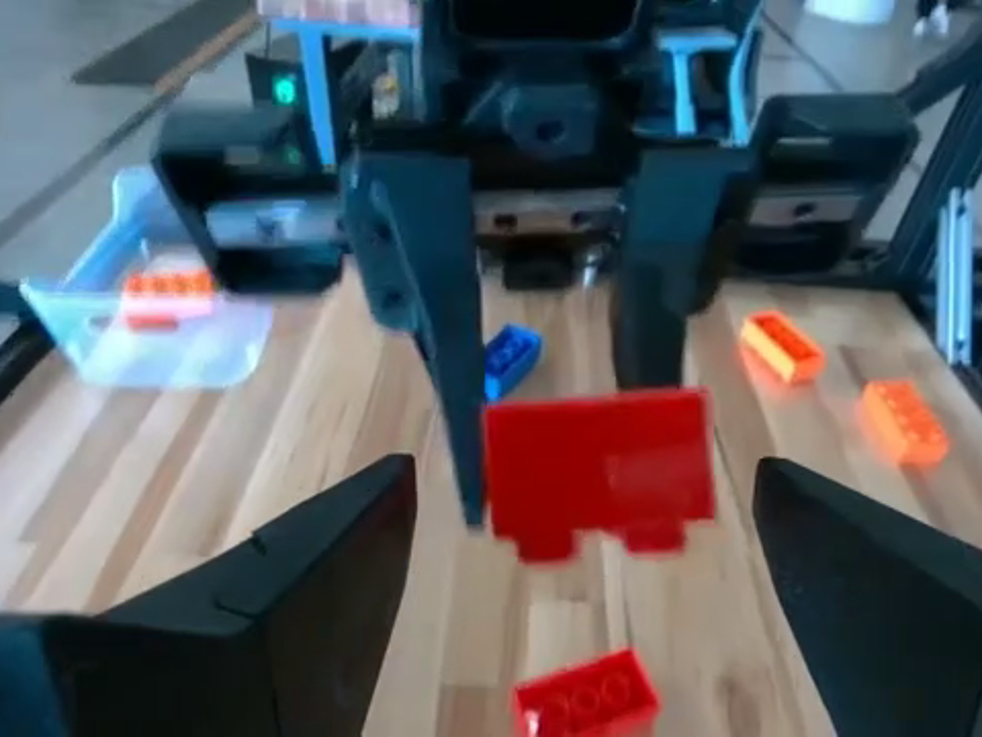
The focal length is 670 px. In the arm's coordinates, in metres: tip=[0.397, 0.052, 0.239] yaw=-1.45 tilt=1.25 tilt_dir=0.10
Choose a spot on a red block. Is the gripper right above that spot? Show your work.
Red block: pixel (596, 461)
Going straight down, the gripper lands at: (599, 489)
Error right in the image ≈ -0.003 m
Error up in the image ≈ -0.007 m (as if seen from straight overhead; perspective puts the point's pixel above the landing spot)
Image right, in the arm's axes = (cos(yaw), sin(yaw)) = (cos(-1.45), sin(-1.45)) = (0.121, -0.993)
Image up, in the arm's axes = (-sin(yaw), cos(yaw)) = (0.993, 0.121)
Move = error right * image right + error up * image up = -0.003 * (0.121, -0.993) + (-0.007) * (0.993, 0.121) = (-0.007, 0.002) m
Target = tip + move = (0.397, 0.052) + (-0.007, 0.002) = (0.390, 0.054) m
Length of the move = sqrt((-0.007)^2 + 0.002^2) = 0.007 m
Lined up (within 0.02 m)? 0.007 < 0.02, so yes
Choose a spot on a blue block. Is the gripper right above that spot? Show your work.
Blue block: pixel (514, 349)
Going straight down, the gripper lands at: (599, 489)
Error right in the image ≈ -0.019 m
Error up in the image ≈ 0.334 m
Image right, in the arm's axes = (cos(yaw), sin(yaw)) = (cos(-1.45), sin(-1.45)) = (0.121, -0.993)
Image up, in the arm's axes = (-sin(yaw), cos(yaw)) = (0.993, 0.121)
Move = error right * image right + error up * image up = -0.019 * (0.121, -0.993) + 0.334 * (0.993, 0.121) = (0.329, 0.059) m
Target = tip + move = (0.397, 0.052) + (0.329, 0.059) = (0.726, 0.111) m
Length of the move = sqrt(0.329^2 + 0.059^2) = 0.334 m
Lined up (within 0.02 m)? 0.334 >= 0.02, so no
